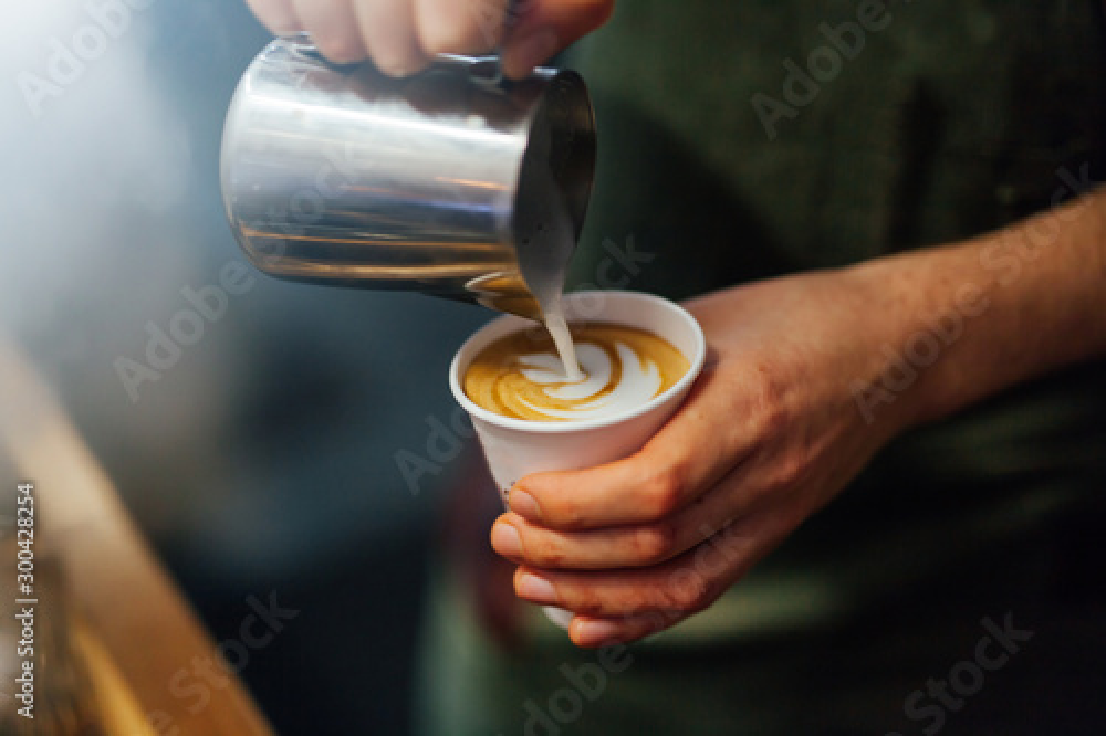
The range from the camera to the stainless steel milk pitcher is thirty-four centimetres.
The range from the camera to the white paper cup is thirty-six centimetres.
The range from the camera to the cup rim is thirty-six centimetres.
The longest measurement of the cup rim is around eight centimetres.
